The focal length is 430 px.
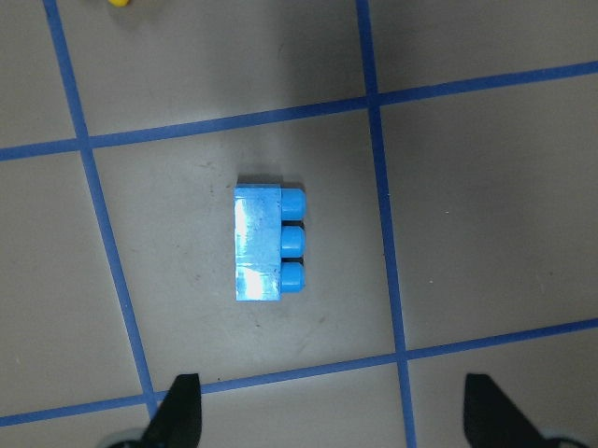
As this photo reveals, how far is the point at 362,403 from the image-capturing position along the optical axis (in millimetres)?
419

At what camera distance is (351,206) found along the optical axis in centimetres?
37.6

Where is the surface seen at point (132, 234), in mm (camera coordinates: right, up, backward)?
(-144, -8, -368)

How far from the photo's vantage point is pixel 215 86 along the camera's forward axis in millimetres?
347

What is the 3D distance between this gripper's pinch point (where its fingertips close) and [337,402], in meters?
0.281

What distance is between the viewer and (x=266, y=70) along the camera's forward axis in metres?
0.347

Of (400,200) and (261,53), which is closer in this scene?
(261,53)

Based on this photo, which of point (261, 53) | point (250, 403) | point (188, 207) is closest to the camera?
point (261, 53)

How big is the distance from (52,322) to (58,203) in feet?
0.352

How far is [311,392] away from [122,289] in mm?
198

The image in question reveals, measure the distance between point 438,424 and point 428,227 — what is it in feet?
0.664

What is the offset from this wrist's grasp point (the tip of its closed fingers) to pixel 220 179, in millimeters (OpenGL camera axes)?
(-80, 96, -203)

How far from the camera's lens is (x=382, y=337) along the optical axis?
0.405m

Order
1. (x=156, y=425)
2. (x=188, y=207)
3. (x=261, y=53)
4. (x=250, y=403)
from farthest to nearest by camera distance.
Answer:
(x=250, y=403) > (x=188, y=207) > (x=261, y=53) > (x=156, y=425)

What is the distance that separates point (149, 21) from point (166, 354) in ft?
0.925

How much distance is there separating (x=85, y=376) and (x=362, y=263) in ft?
0.892

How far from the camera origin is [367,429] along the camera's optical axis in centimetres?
42.6

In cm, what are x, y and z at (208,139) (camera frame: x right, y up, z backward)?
(-7.6, 7.1, -35.6)

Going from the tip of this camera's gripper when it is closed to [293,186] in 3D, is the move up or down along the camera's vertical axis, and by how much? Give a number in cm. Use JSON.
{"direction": "up", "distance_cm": 9.1}

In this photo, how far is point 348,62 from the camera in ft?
1.147

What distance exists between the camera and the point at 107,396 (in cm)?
40.0

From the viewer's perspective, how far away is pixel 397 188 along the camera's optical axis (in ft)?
1.229

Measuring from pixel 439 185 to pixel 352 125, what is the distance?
9.3cm

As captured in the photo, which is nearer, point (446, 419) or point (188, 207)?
point (188, 207)

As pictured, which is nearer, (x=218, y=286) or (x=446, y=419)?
(x=218, y=286)

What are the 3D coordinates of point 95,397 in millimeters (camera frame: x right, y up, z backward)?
(-190, -159, -400)

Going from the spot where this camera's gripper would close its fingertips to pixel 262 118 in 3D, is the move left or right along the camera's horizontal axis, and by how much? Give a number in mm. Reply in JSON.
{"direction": "left", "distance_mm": 45}
